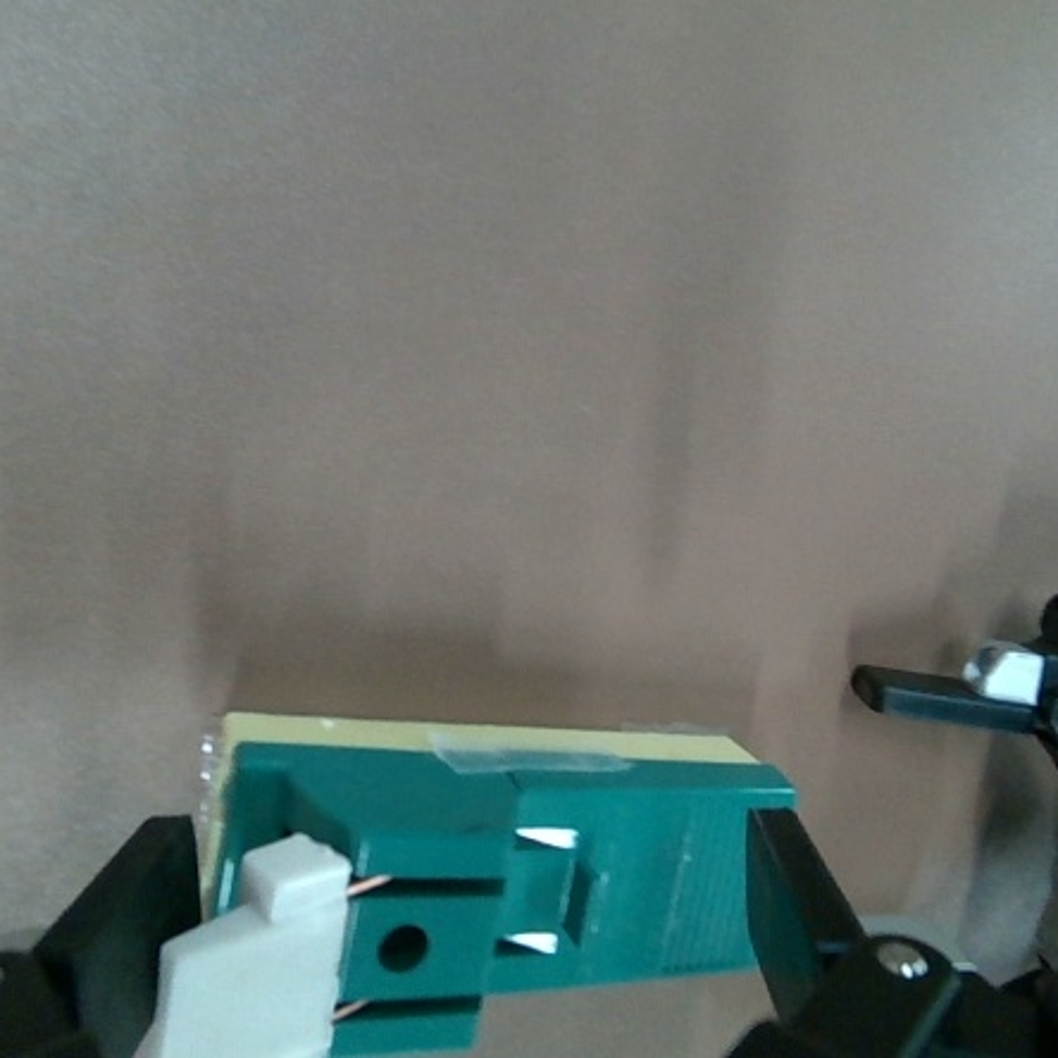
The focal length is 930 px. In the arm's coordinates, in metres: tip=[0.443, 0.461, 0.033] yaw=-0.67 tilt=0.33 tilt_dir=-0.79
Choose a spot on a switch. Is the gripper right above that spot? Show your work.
Switch: at (532, 868)
Where the gripper would land: (476, 825)
Offset right in the picture ≈ 0.012 m
Offset up in the picture ≈ -0.013 m
Picture right, in the arm's axes = (cos(yaw), sin(yaw)) = (cos(-0.67), sin(-0.67)) = (0.784, -0.621)
Picture up, in the arm's axes = (-sin(yaw), cos(yaw)) = (0.621, 0.784)
Move = offset right * picture right + offset up * picture up = 0.012 * (0.784, -0.621) + (-0.013) * (0.621, 0.784) = (0.001, -0.018) m
Goal = tip + move = (0.443, 0.461) + (0.001, -0.018) = (0.444, 0.443) m
Distance to move = sqrt(0.001^2 + (-0.018)^2) = 0.018 m
Lined up (within 0.02 m)? 0.018 < 0.02, so yes
